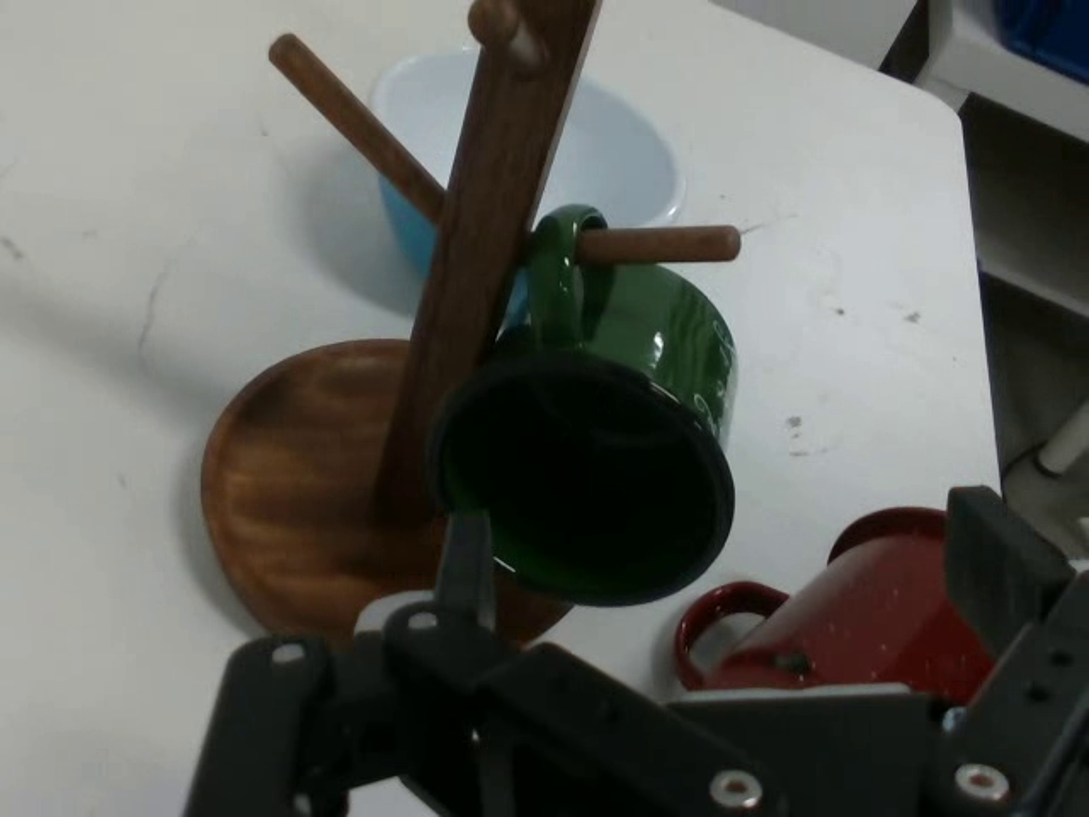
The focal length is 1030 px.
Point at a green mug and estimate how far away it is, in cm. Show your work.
Position in the image: (584, 434)
Endpoints: (526, 584), (685, 281)
Size in the image = √((685 − 526)² + (584 − 281)²) = 342 px
Real size ≈ 10.7 cm
Distance from the camera = focal length × real size / size in the image = 1030 × 10.7 / 342 = 32.2 cm
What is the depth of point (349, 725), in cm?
12.9
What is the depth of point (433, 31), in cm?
62.1
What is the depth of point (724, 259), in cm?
27.4
